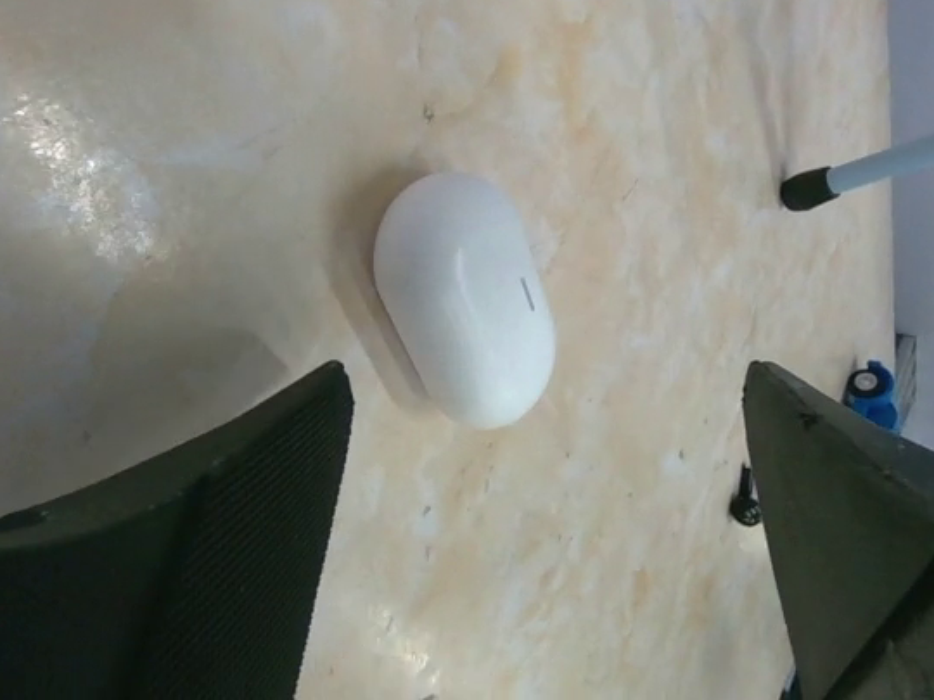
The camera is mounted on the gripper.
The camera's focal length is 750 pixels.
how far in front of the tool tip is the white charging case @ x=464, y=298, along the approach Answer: 2.1 centimeters
